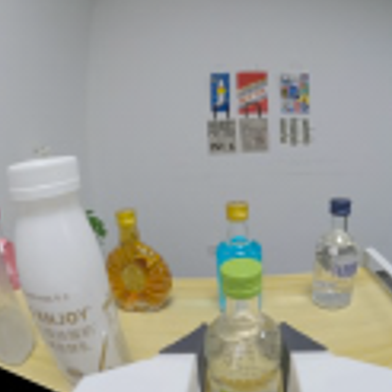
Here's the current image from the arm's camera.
Query: Distance between point 339,154 and the amber decanter near 138,269 please
Result: About 192.0 cm apart.
Query: What is the distance between the camera and the amber decanter near 138,269?
Result: Looks like 23.4 cm.
Query: Is the camera more than 7 cm away from the white bottle near 58,266? Write 1 for yes and 0 for no.
Result: 1
